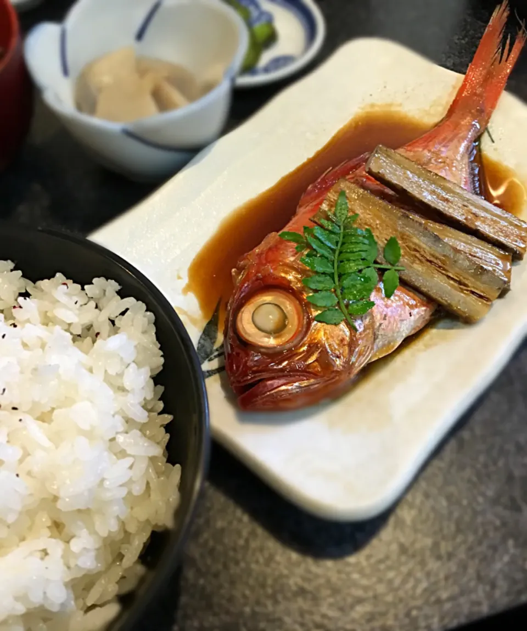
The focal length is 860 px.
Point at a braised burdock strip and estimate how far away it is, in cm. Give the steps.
Location: (424, 255)
Edge pixels: (335, 185), (489, 306)
Size in the image = sqrt((489 - 335)^2 + (306 - 185)^2) = 196 px
True size: about 7.1 cm
Distance = focal length * true size / size in the image = 860 * 7.1 / 196 = 31.2 cm
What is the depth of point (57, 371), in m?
0.25
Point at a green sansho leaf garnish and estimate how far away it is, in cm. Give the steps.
Location: (343, 265)
Edge pixels: (327, 213), (355, 328)
Size in the image = sqrt((355 - 327)^2 + (328 - 213)^2) = 118 px
True size: about 4.1 cm
Distance = focal length * true size / size in the image = 860 * 4.1 / 118 = 29.9 cm
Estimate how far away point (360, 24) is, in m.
0.42
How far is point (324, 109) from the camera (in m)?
0.37
